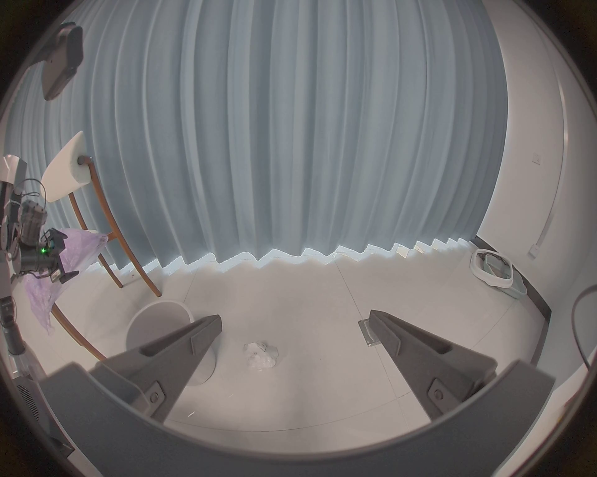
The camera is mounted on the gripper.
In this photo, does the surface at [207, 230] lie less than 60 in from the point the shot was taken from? yes
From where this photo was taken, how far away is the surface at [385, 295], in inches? 27.3 in from the camera.
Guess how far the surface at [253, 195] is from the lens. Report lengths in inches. 26.2 in.
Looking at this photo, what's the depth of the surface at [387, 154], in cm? I'd estimate 63.7 cm.
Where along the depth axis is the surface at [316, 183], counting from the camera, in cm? It's about 72.7 cm away.
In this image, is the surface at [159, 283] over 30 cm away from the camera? yes
